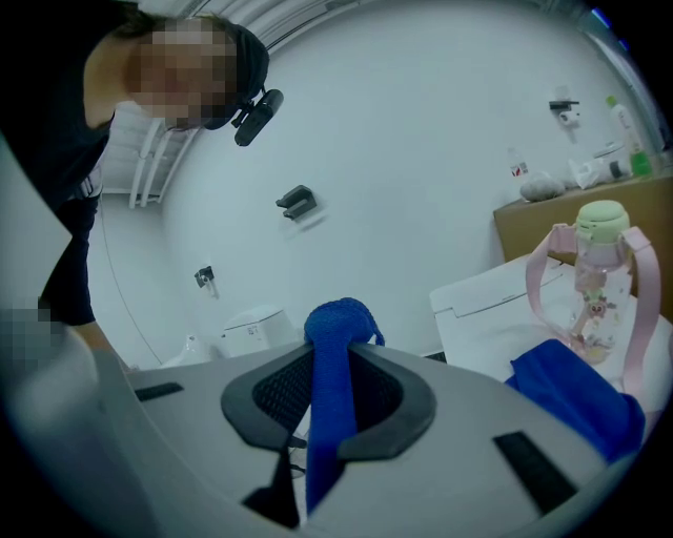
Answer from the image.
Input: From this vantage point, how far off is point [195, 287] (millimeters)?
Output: roughly 1357 mm
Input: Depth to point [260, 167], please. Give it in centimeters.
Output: roughly 85.0 cm
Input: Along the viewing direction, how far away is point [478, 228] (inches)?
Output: roughly 20.4 in
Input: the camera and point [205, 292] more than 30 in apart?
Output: yes
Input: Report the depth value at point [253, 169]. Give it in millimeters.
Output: roughly 870 mm
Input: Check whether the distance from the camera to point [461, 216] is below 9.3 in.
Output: no
